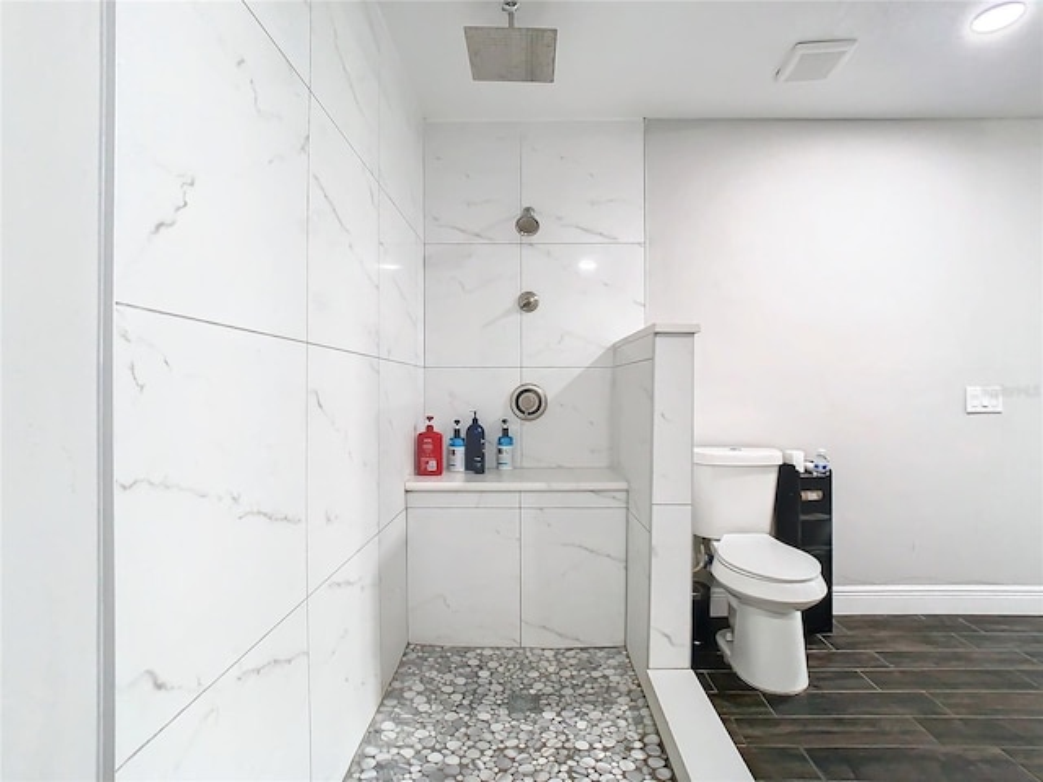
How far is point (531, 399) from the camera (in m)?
2.74
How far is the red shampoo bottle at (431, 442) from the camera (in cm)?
244.3
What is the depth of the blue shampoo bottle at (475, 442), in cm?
264.5
